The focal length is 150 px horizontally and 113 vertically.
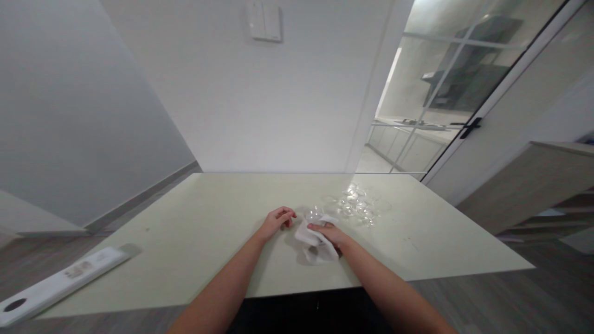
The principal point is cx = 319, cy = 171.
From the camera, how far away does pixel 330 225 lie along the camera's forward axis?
0.425m

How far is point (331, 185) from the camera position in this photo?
2.323 feet

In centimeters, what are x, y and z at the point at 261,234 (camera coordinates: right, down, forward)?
(-15.6, 22.5, 39.4)

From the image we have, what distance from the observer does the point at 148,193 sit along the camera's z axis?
1769 millimetres

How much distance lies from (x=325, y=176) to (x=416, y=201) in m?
0.455

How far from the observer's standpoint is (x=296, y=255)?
40.3 centimetres

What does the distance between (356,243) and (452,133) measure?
219.9 centimetres

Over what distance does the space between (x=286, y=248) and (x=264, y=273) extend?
8.5cm

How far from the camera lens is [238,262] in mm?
346

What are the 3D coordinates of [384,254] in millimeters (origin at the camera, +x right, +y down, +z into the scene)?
(192, 321, 428)

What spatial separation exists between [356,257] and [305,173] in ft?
1.808

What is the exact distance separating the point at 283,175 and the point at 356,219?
45.9 centimetres

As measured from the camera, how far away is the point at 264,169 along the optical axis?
79.2cm

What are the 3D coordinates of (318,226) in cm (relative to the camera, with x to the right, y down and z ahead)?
(-0.3, 20.4, 40.8)

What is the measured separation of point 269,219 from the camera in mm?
428

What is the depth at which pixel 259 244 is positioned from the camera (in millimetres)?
380

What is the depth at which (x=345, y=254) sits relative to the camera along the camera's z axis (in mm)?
395

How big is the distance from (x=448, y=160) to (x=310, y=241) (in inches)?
51.17
